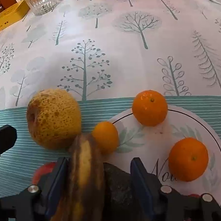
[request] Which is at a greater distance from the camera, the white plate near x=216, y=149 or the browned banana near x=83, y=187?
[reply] The white plate.
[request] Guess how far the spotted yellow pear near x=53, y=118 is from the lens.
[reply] Approximately 13.6 cm.
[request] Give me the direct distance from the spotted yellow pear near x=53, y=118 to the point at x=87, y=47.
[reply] Around 15.8 cm.
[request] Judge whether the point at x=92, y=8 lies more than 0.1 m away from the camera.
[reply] Yes.
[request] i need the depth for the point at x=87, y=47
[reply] I'd say 24.0 cm.
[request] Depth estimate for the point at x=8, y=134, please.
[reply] Maybe 8.9 cm.
